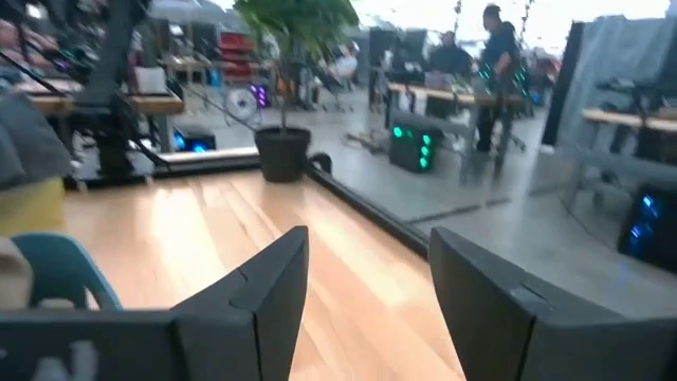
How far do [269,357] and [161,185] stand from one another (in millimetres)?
647

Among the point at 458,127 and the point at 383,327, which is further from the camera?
the point at 458,127

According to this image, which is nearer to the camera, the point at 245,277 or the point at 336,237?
the point at 245,277

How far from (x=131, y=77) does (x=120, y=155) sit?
5.69 inches

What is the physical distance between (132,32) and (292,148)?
357mm

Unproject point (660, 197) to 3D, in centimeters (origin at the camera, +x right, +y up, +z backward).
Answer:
(190.4, -5.4, -199.7)

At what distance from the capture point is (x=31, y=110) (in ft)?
1.528

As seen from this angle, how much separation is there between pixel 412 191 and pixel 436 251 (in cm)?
277.3

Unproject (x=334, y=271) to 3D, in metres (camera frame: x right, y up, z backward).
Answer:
(-0.003, -0.095, -0.391)

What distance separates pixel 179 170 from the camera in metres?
0.683

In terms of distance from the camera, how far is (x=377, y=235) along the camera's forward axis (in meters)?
0.477

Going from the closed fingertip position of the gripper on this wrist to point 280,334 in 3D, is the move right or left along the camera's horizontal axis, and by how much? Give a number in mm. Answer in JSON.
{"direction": "left", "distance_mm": 23}

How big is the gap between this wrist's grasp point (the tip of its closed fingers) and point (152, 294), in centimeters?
31.5

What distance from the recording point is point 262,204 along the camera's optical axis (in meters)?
0.567

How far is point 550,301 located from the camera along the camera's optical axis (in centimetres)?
6.2

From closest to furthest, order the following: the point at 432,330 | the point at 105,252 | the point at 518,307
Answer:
the point at 518,307, the point at 432,330, the point at 105,252

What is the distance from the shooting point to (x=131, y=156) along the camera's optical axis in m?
0.670

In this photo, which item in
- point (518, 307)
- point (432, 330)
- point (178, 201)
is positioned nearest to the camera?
point (518, 307)

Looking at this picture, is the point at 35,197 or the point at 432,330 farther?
the point at 35,197

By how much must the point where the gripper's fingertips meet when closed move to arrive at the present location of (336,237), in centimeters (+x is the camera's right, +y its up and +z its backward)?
(-1.2, -4.8, -35.5)

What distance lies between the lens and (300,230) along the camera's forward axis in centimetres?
10.0

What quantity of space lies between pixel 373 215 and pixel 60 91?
56.7cm

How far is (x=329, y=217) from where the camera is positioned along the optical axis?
20.69 inches

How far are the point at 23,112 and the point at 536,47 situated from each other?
429.2 cm

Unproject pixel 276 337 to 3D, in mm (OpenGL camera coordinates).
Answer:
(-13, -31, -71)

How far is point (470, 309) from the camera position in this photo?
0.261 feet

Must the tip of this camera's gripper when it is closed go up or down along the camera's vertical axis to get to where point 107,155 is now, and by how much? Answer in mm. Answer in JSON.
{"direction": "up", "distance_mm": 80}
